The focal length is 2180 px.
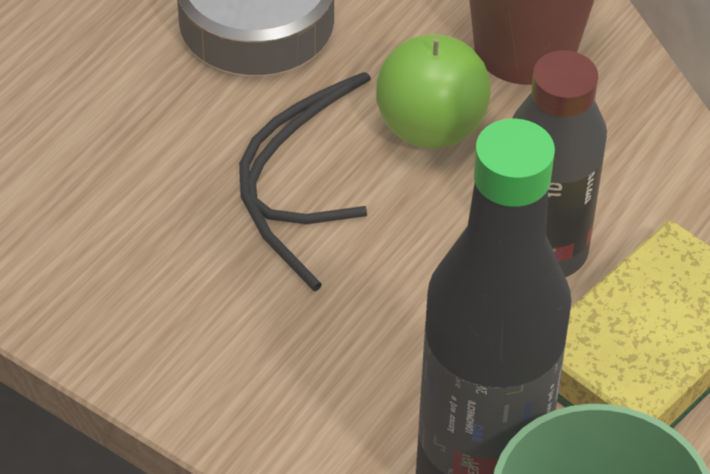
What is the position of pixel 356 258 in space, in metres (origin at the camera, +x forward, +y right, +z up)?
(1.095, 0.001, -0.011)

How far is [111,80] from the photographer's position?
1.17m

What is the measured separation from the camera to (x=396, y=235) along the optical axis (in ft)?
3.62

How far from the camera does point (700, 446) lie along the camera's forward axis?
3.367 ft

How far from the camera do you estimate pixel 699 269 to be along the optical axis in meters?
1.06

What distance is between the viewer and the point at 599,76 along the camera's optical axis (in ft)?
3.86

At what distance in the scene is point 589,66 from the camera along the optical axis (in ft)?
3.31

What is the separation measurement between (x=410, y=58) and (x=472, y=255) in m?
0.26

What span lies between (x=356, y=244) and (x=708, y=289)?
17.8cm

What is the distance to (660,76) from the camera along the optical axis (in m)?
1.18

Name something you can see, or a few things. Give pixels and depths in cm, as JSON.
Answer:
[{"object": "bottle", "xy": [494, 311], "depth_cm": 87.7}]

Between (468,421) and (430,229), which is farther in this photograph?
(430,229)

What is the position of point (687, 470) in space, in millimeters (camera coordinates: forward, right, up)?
(909, 139, -97)

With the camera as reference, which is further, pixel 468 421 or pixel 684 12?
pixel 684 12

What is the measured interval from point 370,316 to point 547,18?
0.605 feet

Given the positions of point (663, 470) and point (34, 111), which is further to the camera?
point (34, 111)

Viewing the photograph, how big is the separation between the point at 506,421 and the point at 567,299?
0.205 feet

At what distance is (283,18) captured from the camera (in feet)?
3.78
